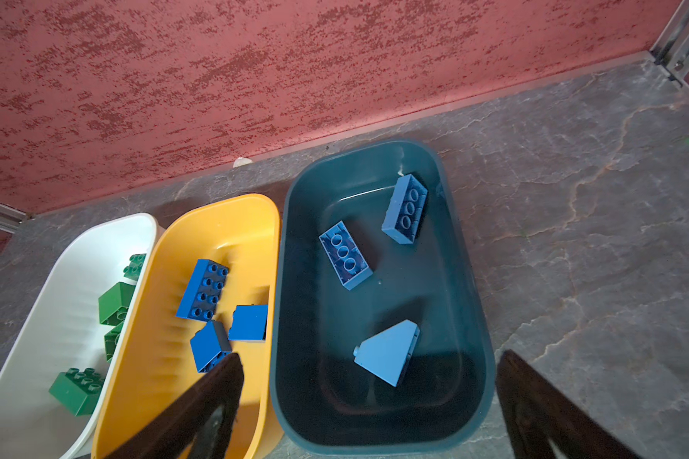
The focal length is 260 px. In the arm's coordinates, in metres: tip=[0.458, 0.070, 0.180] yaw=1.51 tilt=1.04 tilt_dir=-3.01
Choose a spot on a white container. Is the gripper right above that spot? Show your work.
White container: pixel (60, 337)
Where the gripper would land: (420, 380)
Error right in the image ≈ -0.432 m
Error up in the image ≈ 0.047 m
Image right, in the arm's axes = (cos(yaw), sin(yaw)) = (cos(1.51), sin(1.51)) = (0.061, 0.998)
Image up, in the arm's axes = (-sin(yaw), cos(yaw)) = (-0.998, 0.061)
Move = error right · image right + error up · image up = -0.432 · (0.061, 0.998) + 0.047 · (-0.998, 0.061) = (-0.073, -0.428) m
Target = tip + move = (0.458, 0.070) + (-0.073, -0.428) = (0.385, -0.358) m
Distance to move = √((-0.073)² + (-0.428)²) = 0.434 m
Lined up (within 0.02 m)? 0.434 ≥ 0.02, so no
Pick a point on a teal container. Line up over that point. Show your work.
Teal container: pixel (340, 411)
Where the gripper would land: (420, 380)
Error right in the image ≈ -0.071 m
Error up in the image ≈ -0.021 m
Image right, in the arm's axes = (cos(yaw), sin(yaw)) = (cos(1.51), sin(1.51)) = (0.061, 0.998)
Image up, in the arm's axes = (-sin(yaw), cos(yaw)) = (-0.998, 0.061)
Move = error right · image right + error up · image up = -0.071 · (0.061, 0.998) + (-0.021) · (-0.998, 0.061) = (0.017, -0.072) m
Target = tip + move = (0.458, 0.070) + (0.017, -0.072) = (0.475, -0.002) m
Distance to move = √(0.017² + (-0.072)²) = 0.074 m
Lined up already (within 0.02 m)? 0.074 ≥ 0.02, so no
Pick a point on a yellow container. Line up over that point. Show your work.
Yellow container: pixel (230, 231)
Where the gripper would land: (420, 380)
Error right in the image ≈ -0.222 m
Error up in the image ≈ 0.159 m
Image right, in the arm's axes = (cos(yaw), sin(yaw)) = (cos(1.51), sin(1.51)) = (0.061, 0.998)
Image up, in the arm's axes = (-sin(yaw), cos(yaw)) = (-0.998, 0.061)
Move = error right · image right + error up · image up = -0.222 · (0.061, 0.998) + 0.159 · (-0.998, 0.061) = (-0.172, -0.212) m
Target = tip + move = (0.458, 0.070) + (-0.172, -0.212) = (0.286, -0.142) m
Distance to move = √((-0.172)² + (-0.212)²) = 0.273 m
Lined up already (within 0.02 m)? 0.273 ≥ 0.02, so no
